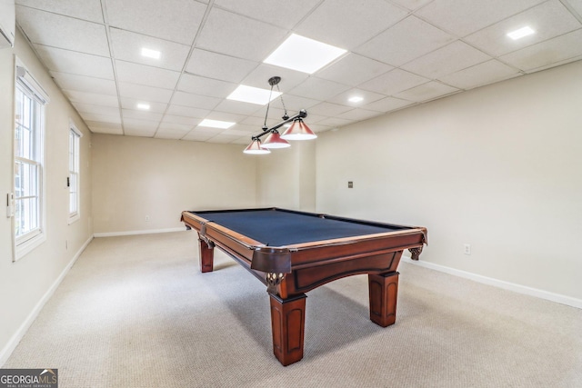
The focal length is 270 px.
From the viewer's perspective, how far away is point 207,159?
7344 mm

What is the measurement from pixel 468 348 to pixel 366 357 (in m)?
0.76

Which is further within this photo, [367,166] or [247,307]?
[367,166]

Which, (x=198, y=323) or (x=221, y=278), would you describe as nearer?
(x=198, y=323)

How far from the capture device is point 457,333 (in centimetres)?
214

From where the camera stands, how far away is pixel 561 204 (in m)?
2.71

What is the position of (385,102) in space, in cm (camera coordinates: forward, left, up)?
(380, -131, 128)

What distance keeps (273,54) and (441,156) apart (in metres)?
2.64

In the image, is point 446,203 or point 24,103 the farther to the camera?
point 446,203

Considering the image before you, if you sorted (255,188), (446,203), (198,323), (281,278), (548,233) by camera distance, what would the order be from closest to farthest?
(281,278)
(198,323)
(548,233)
(446,203)
(255,188)

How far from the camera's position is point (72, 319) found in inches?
92.2

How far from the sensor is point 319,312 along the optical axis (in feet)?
8.27

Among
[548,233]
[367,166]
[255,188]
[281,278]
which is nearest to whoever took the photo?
[281,278]

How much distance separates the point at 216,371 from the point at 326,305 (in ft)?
4.09

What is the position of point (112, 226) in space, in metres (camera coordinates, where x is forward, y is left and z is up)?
(6.29, 4.11, -0.75)

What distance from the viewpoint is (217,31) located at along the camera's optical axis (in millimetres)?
2098

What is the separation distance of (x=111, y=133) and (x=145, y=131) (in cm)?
90

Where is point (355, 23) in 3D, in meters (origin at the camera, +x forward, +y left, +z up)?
(2.00, -0.47, 1.25)

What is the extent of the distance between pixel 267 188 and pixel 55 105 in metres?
4.84

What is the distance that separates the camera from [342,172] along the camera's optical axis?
531 cm

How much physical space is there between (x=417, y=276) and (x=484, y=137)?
74.2 inches

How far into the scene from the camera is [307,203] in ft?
19.9

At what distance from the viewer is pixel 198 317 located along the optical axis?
241cm
